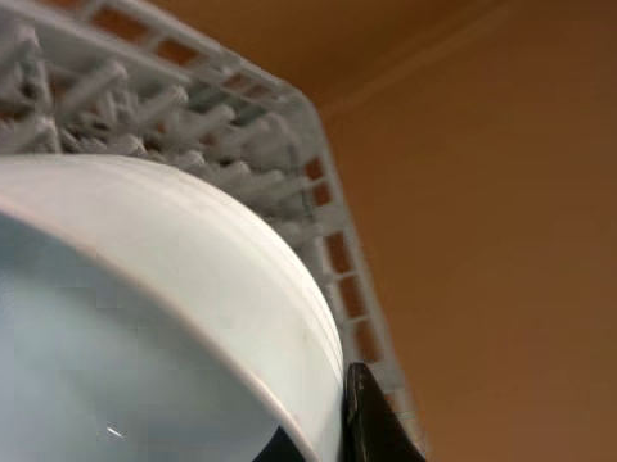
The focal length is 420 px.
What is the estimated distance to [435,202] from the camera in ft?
2.10

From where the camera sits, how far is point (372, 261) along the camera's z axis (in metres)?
0.69

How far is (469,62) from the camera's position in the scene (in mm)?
614

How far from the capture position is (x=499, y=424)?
1.924ft

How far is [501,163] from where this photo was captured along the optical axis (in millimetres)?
591

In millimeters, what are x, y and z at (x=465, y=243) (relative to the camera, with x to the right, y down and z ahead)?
(239, 19, 615)

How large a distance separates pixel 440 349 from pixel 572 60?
0.46m

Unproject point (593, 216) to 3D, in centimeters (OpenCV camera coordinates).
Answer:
(38.5, -2.0, 53.2)

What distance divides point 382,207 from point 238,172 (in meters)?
0.34

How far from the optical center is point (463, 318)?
2.022ft

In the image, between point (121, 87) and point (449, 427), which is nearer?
point (121, 87)

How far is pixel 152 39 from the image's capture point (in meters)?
0.33

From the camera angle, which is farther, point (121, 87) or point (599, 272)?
point (599, 272)

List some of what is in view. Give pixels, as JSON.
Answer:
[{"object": "pale bowl", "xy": [99, 321]}]

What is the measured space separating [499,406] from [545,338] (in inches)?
4.81

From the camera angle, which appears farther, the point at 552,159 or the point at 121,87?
the point at 552,159

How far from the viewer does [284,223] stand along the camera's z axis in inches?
19.64

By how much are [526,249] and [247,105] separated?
16.81 inches
